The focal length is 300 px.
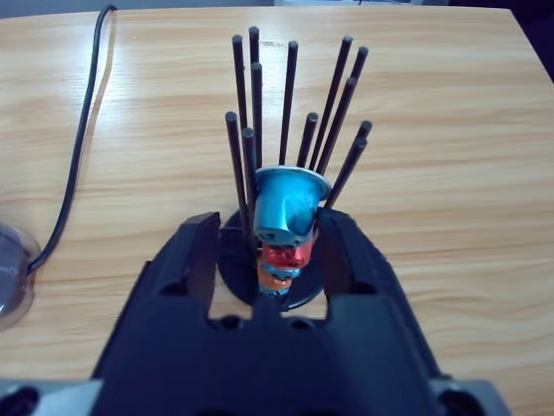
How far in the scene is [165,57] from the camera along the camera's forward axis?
0.378 metres

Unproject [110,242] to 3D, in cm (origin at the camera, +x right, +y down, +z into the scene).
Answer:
(-15.8, 3.3, 27.5)

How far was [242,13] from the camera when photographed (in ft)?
1.385

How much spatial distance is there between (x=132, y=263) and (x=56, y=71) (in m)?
0.269

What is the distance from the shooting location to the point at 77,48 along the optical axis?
376 mm

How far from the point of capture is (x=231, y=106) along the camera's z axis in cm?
35.3

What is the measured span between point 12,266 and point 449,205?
40.9cm

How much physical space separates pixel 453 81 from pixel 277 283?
370mm

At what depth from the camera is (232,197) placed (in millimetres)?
305

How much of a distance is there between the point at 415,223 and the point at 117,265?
0.966 ft

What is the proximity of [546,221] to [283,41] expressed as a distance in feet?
1.221

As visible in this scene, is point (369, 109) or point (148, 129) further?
point (369, 109)

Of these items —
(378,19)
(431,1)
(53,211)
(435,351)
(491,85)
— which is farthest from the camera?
(431,1)

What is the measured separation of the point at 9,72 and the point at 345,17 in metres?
0.437

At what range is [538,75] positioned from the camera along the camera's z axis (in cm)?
40.8

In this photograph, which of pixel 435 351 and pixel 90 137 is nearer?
pixel 435 351

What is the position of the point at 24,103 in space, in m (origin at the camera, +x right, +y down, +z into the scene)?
(-0.289, -0.120, 0.336)

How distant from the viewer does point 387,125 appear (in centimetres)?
35.6

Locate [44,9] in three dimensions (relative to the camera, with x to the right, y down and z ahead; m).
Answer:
(-1.211, -1.034, 1.536)

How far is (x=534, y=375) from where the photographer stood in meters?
0.249

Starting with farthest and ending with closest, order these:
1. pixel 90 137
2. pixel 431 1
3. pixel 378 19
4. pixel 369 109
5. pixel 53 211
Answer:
pixel 431 1 > pixel 378 19 > pixel 369 109 > pixel 90 137 > pixel 53 211

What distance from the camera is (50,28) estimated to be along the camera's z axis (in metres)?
0.388

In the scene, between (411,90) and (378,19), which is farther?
(378,19)
